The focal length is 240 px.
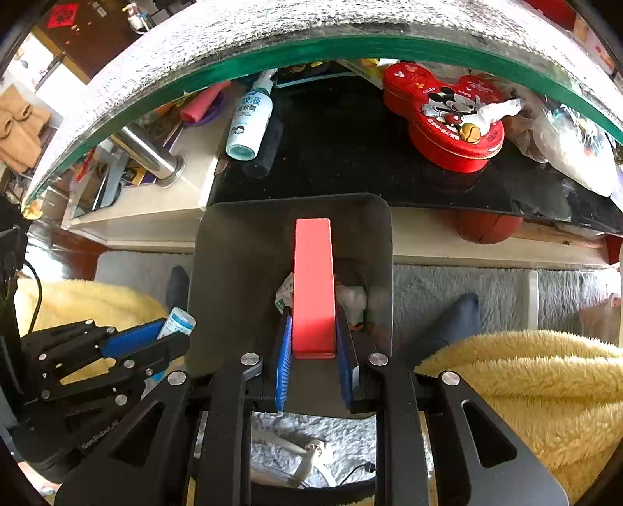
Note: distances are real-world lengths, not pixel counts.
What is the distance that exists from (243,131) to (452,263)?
1.220 feet

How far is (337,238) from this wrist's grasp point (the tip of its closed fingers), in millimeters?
88

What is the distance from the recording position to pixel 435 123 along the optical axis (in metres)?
0.176

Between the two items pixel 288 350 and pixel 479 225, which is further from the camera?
pixel 479 225

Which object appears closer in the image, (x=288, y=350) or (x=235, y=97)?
(x=288, y=350)

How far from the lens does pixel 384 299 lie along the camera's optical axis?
0.176m

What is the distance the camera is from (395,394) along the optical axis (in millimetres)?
60

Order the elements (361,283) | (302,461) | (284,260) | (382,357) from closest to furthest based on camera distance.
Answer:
1. (382,357)
2. (361,283)
3. (284,260)
4. (302,461)

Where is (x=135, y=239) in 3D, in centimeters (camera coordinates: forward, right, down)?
(48.3, -43.8, -4.3)

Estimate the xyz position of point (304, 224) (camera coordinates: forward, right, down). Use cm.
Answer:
(13.7, -0.4, -1.8)

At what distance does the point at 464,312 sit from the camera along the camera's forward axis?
0.333 metres

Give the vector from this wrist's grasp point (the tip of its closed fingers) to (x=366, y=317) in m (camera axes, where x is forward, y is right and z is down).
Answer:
(0.048, 0.042, 0.011)

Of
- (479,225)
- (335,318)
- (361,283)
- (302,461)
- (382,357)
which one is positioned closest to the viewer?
(382,357)

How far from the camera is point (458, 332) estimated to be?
0.323 metres

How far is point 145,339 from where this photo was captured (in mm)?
127

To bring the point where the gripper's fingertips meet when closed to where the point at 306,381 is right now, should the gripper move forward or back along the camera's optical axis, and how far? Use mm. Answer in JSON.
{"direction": "forward", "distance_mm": 48}

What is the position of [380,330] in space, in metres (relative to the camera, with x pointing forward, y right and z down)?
(0.171, 0.053, 0.056)

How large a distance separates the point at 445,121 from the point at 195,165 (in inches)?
11.62

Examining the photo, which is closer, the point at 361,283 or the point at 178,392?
the point at 178,392

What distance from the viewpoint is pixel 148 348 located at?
0.354 feet

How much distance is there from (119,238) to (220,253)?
494 mm

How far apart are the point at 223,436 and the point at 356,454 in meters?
0.445

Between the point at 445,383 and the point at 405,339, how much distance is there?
0.343 metres

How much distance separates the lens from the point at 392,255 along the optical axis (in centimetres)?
18.4

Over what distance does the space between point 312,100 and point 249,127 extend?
102 mm

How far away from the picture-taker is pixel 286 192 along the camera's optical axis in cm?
24.2

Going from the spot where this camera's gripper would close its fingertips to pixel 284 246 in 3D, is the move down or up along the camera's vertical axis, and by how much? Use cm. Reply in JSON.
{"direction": "up", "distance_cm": 4.5}
